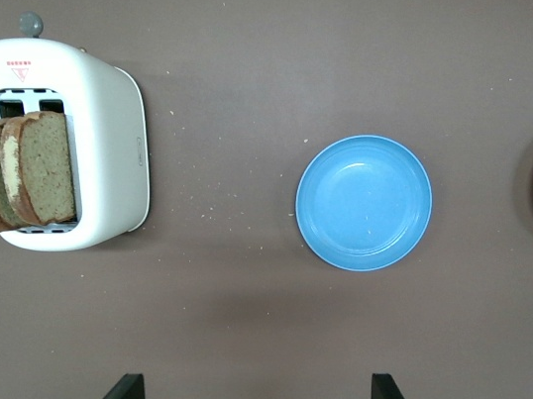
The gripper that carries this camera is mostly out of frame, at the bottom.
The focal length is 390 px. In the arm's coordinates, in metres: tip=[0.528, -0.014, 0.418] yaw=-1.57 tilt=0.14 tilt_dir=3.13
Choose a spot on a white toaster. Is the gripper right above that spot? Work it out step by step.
White toaster: at (19, 76)
Where the gripper would land: (277, 214)
Gap right in the picture ≈ -0.254 m
Gap up in the picture ≈ 0.175 m
Picture right, in the arm's axes = (cos(yaw), sin(yaw)) = (cos(-1.57), sin(-1.57)) = (0.001, -1.000)
Picture up, in the arm's axes = (-sin(yaw), cos(yaw)) = (1.000, 0.001)
Move = gap right * picture right + gap up * picture up = -0.254 * (0.001, -1.000) + 0.175 * (1.000, 0.001) = (0.175, 0.254) m
Goal = tip + move = (0.528, -0.014) + (0.175, 0.254) = (0.703, 0.240) m
Length of the move = sqrt(0.175^2 + 0.254^2) = 0.308 m
Lined up (within 0.02 m)? 0.308 >= 0.02, so no
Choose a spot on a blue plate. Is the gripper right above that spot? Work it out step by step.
Blue plate: at (365, 193)
Where the gripper would land: (277, 214)
Gap right in the picture ≈ 0.131 m
Gap up in the picture ≈ 0.030 m
Picture right, in the arm's axes = (cos(yaw), sin(yaw)) = (cos(-1.57), sin(-1.57)) = (0.001, -1.000)
Picture up, in the arm's axes = (-sin(yaw), cos(yaw)) = (1.000, 0.001)
Move = gap right * picture right + gap up * picture up = 0.131 * (0.001, -1.000) + 0.030 * (1.000, 0.001) = (0.030, -0.131) m
Goal = tip + move = (0.528, -0.014) + (0.030, -0.131) = (0.558, -0.145) m
Length of the move = sqrt(0.030^2 + (-0.131)^2) = 0.134 m
Lined up (within 0.02 m)? 0.134 >= 0.02, so no
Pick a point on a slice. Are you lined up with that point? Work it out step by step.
Slice: at (35, 146)
Where the gripper would land: (277, 214)
Gap right in the picture ≈ -0.217 m
Gap up in the picture ≈ 0.106 m
Picture right, in the arm's axes = (cos(yaw), sin(yaw)) = (cos(-1.57), sin(-1.57)) = (0.001, -1.000)
Picture up, in the arm's axes = (-sin(yaw), cos(yaw)) = (1.000, 0.001)
Move = gap right * picture right + gap up * picture up = -0.217 * (0.001, -1.000) + 0.106 * (1.000, 0.001) = (0.106, 0.217) m
Goal = tip + move = (0.528, -0.014) + (0.106, 0.217) = (0.634, 0.203) m
Length of the move = sqrt(0.106^2 + 0.217^2) = 0.242 m
Lined up (within 0.02 m)? 0.242 >= 0.02, so no
